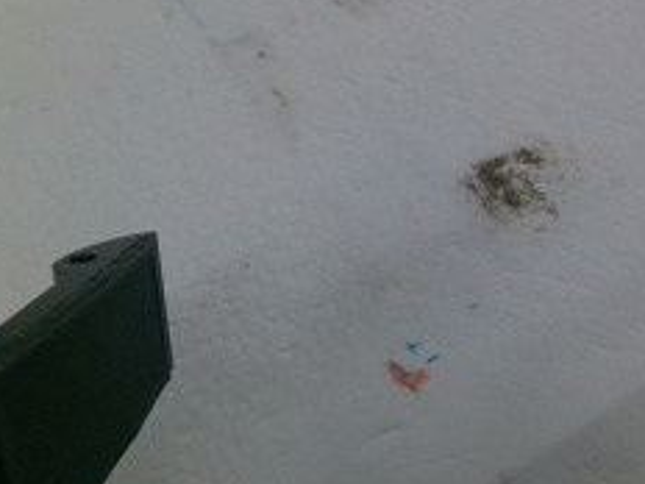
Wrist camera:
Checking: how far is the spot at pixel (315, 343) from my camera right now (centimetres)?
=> 13.3 centimetres.
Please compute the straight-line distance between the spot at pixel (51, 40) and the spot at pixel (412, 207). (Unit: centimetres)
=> 11.4 centimetres.
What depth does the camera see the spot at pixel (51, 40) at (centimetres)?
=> 17.8 centimetres.
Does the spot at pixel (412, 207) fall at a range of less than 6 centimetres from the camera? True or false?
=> False.
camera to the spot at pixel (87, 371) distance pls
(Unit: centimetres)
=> 7.6 centimetres.
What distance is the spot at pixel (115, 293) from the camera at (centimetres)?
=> 8.3 centimetres.
